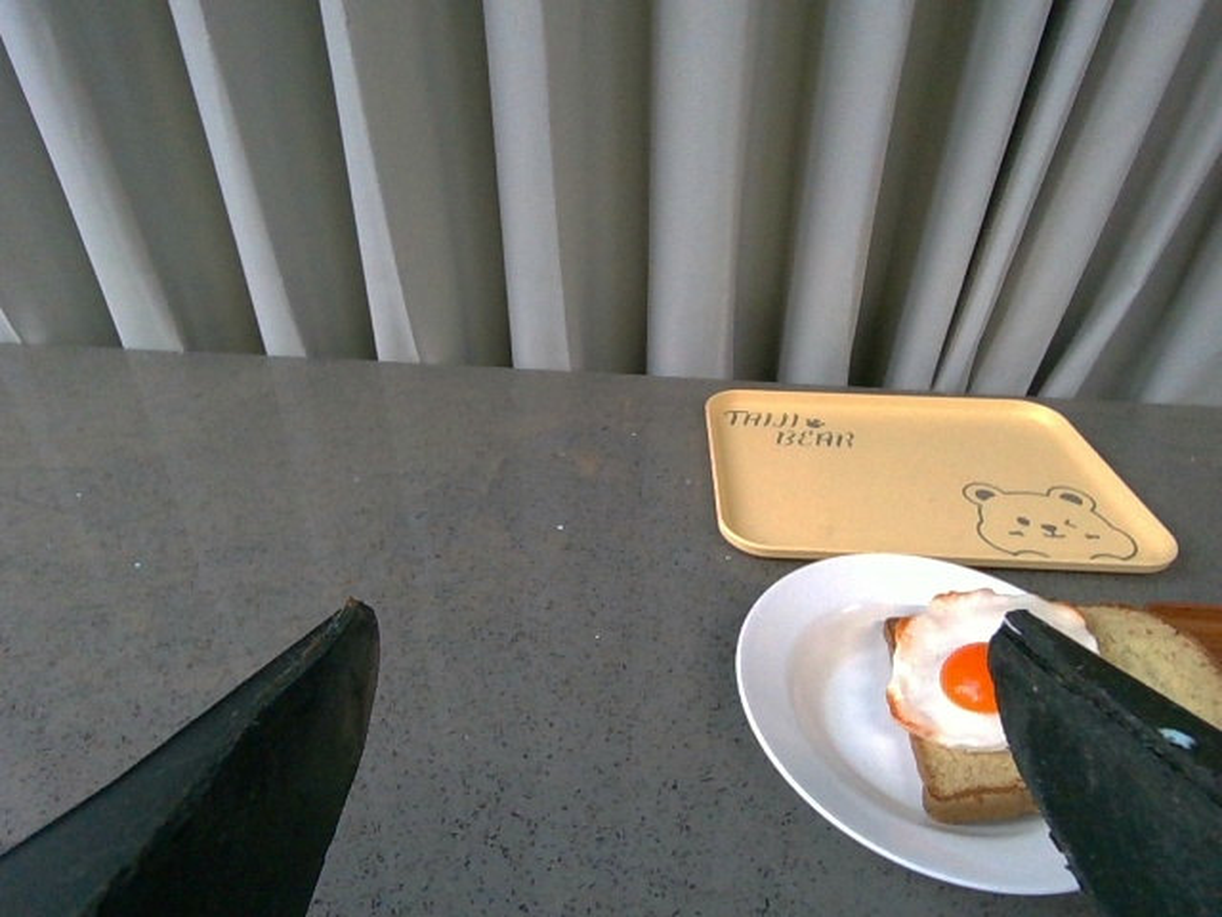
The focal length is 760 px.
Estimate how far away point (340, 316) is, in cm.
75.6
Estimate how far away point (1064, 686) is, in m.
0.085
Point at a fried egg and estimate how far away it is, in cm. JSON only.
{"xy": [965, 669], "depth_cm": 36.6}
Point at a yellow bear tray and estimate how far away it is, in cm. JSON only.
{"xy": [917, 478], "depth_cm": 57.7}
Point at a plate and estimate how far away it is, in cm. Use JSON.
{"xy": [823, 669], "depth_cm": 41.0}
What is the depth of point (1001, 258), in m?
0.623
